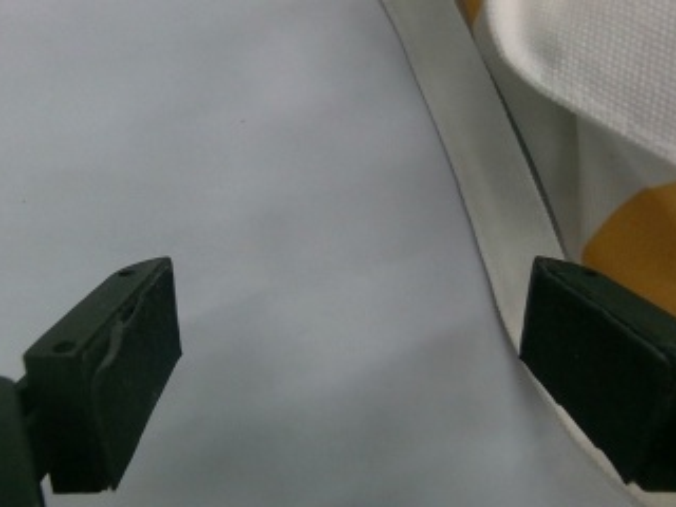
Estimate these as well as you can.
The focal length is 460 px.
**ok so the bag strap at (x=480, y=201) and the spot at pixel (x=138, y=243), which one is further away from the camera in this shot**
bag strap at (x=480, y=201)

**What distance is the spot at pixel (x=36, y=49) from the camera at (centimeters)? Number only.**
14.2

**depth from camera for the spot at pixel (x=662, y=248)
(in centimeters) Number only.**
13.0

**I'm checking: the spot at pixel (x=269, y=68) further than 30 centimetres from the camera? Answer yes or no.**
no

**Give me the depth of the spot at pixel (x=412, y=467). (in centimeters) Number only.**
14.4

**How much distance separates the camera from the spot at pixel (x=427, y=199) (centimeters)? Number only.**
16.4

**Estimate the distance from the camera to the spot at pixel (x=271, y=320). (in centimeters) Number only.**
14.2

**I need the actual distance from the bag strap at (x=480, y=201) to the spot at pixel (x=662, y=248), not the on-screen one. (in centimeters) Number only.**
5.4

